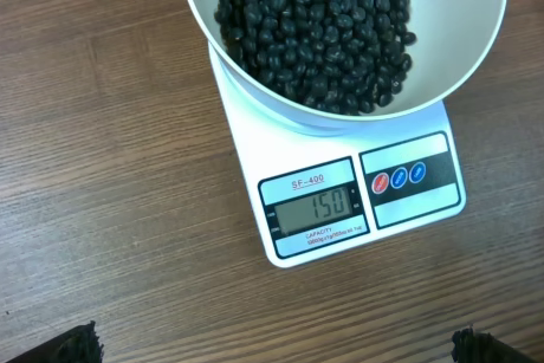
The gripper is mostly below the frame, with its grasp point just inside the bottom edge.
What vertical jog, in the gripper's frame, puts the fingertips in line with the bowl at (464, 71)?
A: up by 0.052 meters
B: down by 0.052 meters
A
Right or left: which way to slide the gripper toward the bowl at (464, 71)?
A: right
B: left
A
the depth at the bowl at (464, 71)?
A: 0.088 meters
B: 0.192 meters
B
